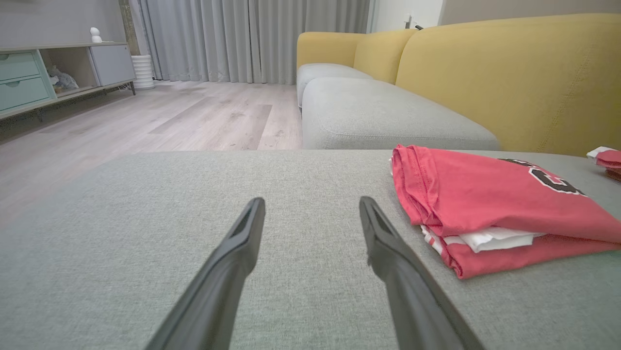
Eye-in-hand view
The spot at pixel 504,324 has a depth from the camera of 15.8 cm.
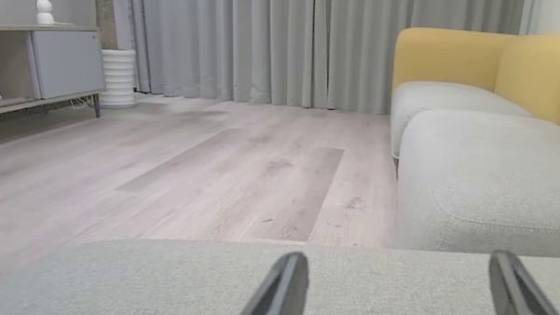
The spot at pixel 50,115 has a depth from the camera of 307.5 cm.
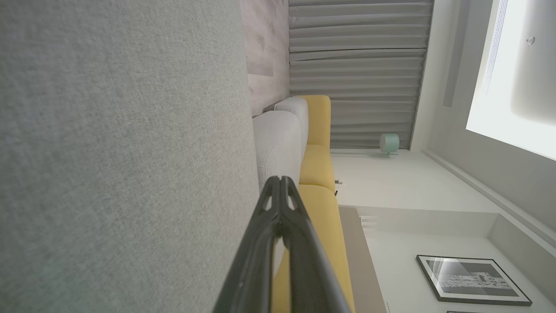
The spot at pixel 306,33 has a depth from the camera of 323.3 cm.
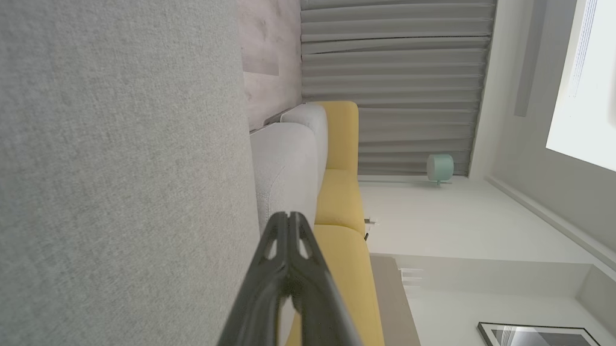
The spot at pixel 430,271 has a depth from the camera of 201.8 cm.
